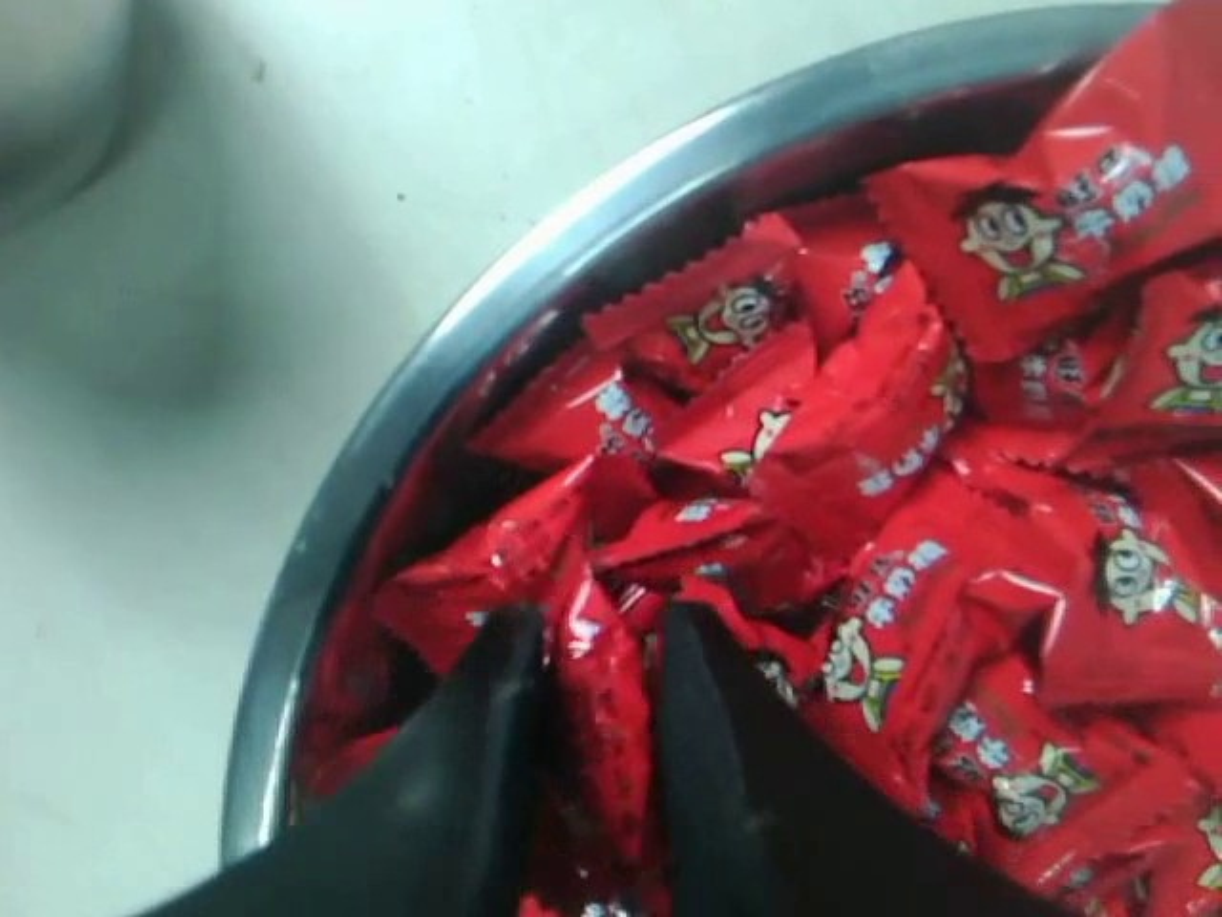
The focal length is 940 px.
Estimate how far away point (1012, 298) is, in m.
0.122
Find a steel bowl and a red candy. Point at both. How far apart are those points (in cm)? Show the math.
Steel bowl: at (957, 86), depth ≈ 11.6 cm
Red candy: at (1114, 186), depth ≈ 10.9 cm
Offset in the image plane ≈ 2.1 cm
Depth offset = 11.6 - 10.9 = 0.7 cm
Straight-line distance = √(offset in the image plane² + depth offset²) = √(2.1² + 0.7²) = 2.2 cm
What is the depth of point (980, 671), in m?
0.125
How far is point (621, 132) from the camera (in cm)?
15.2
